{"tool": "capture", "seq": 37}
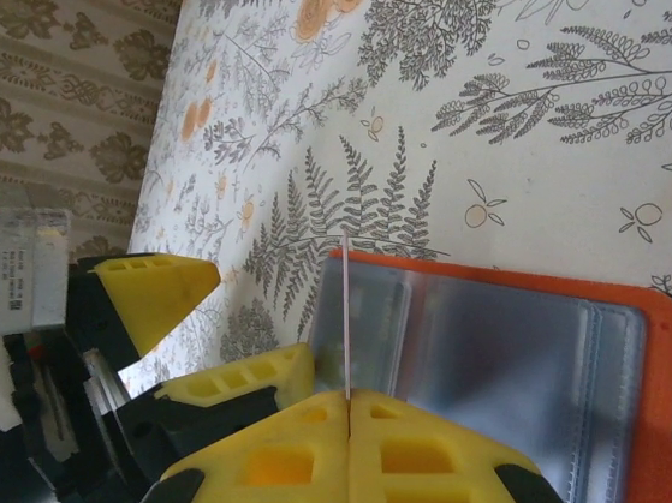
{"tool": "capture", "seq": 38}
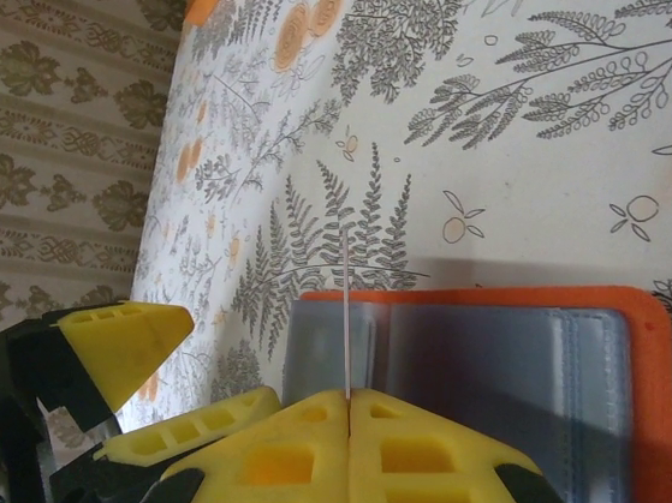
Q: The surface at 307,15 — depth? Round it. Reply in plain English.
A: The distance from the camera to the surface at 307,15 is 26 cm.
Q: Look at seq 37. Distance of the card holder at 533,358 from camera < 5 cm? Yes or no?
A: no
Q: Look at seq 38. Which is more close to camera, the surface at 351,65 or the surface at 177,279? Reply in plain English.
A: Of the surface at 351,65 and the surface at 177,279, the one in front from the camera's view is the surface at 351,65.
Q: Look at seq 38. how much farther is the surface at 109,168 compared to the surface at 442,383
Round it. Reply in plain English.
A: The front-to-back separation from the surface at 442,383 back to the surface at 109,168 is 50 cm.
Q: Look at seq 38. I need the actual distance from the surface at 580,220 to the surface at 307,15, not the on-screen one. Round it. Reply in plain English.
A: From the surface at 580,220 to the surface at 307,15 it is 21 cm.
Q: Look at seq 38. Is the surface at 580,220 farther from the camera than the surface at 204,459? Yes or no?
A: yes
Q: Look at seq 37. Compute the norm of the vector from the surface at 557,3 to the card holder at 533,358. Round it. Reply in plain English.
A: In the real scene, the surface at 557,3 and the card holder at 533,358 are separated by 11 cm, point to point.
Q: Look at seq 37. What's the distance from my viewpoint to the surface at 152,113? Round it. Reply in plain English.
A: The surface at 152,113 sits 64 cm from the camera.
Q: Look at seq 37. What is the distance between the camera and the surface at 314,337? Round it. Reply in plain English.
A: The range from the camera to the surface at 314,337 is 20 cm.
